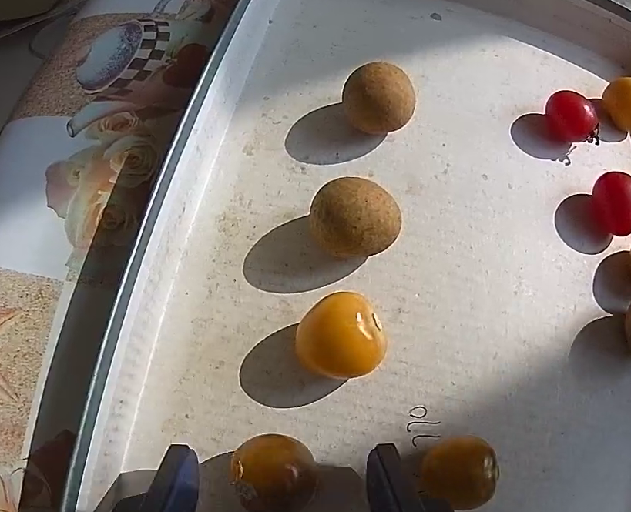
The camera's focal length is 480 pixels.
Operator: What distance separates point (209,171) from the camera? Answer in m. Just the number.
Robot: 0.163
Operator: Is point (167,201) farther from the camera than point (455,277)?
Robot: no
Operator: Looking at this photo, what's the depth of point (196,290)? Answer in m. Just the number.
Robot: 0.147
